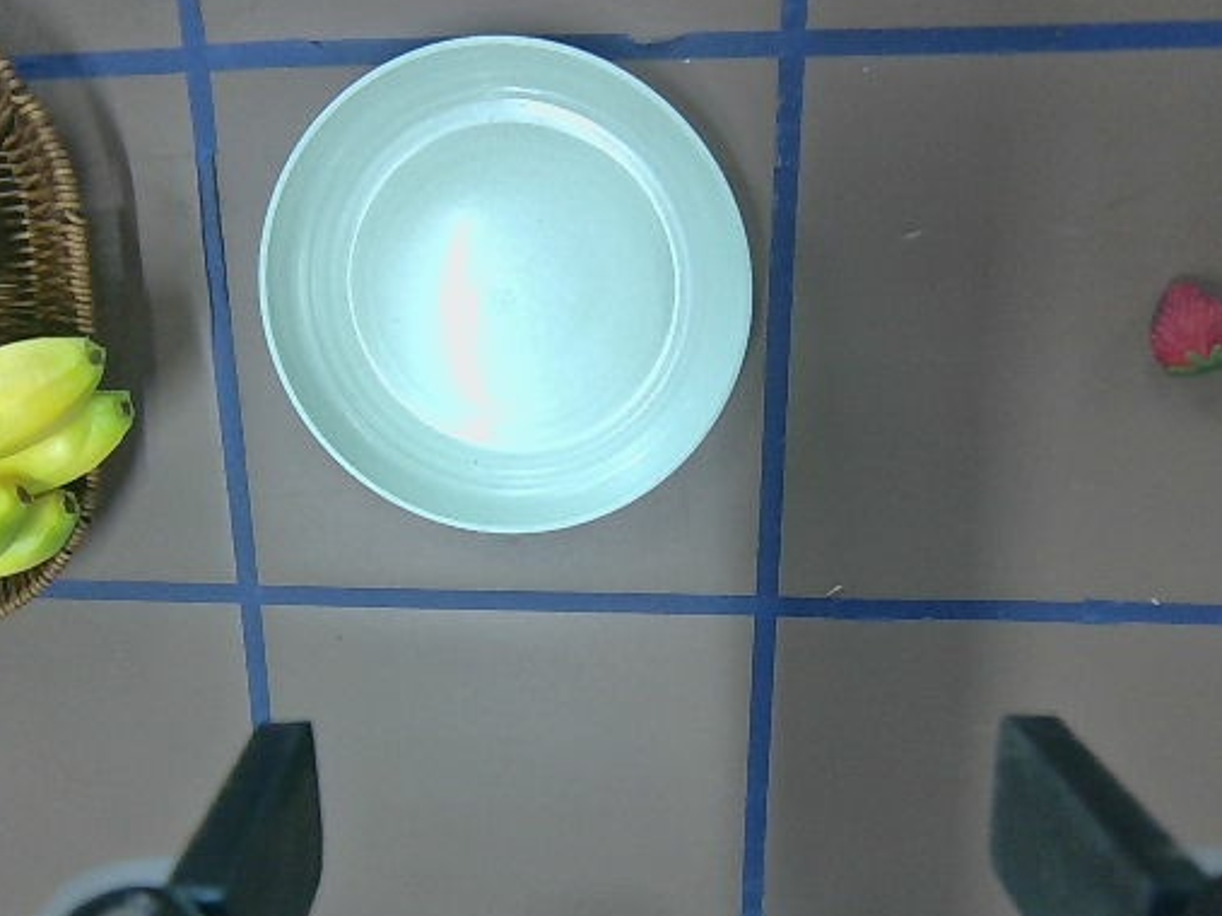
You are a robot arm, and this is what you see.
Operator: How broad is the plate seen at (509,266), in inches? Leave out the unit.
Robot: 7.8
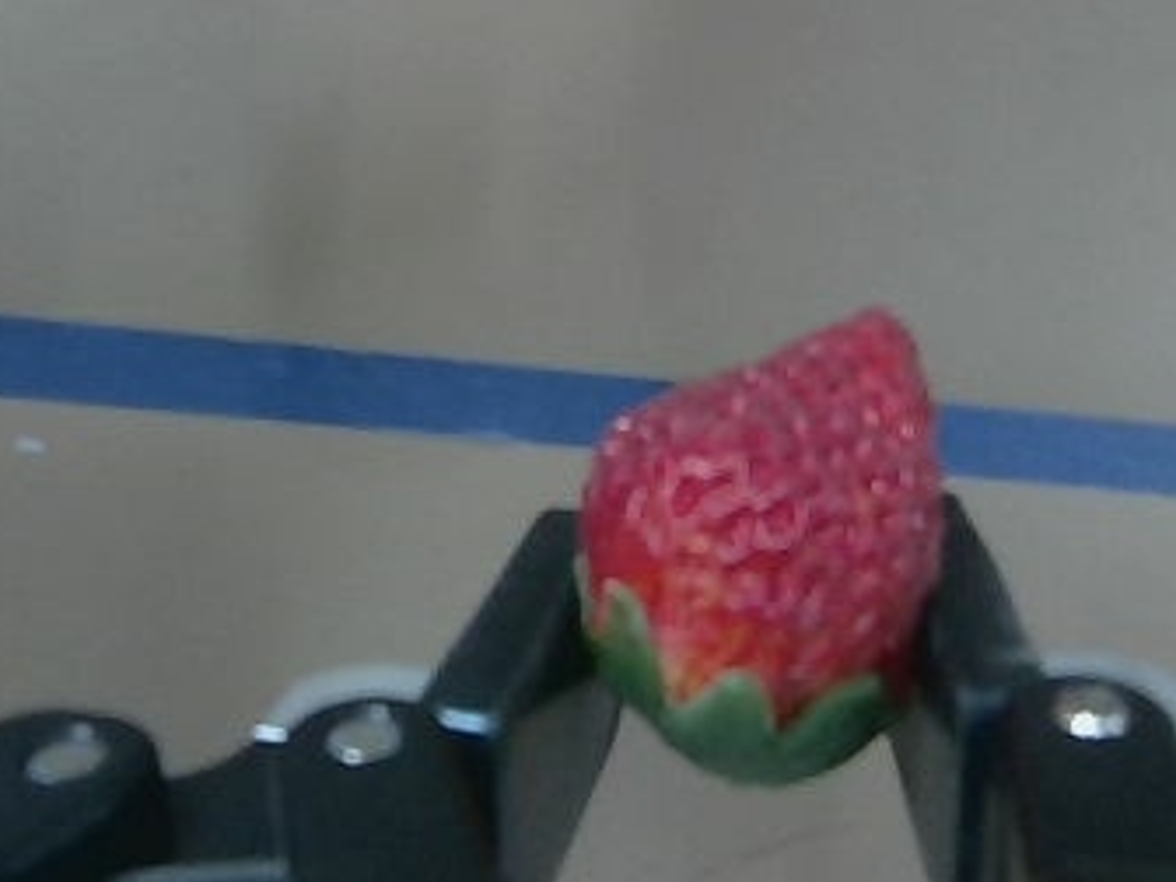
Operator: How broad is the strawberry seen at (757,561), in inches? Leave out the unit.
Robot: 1.2
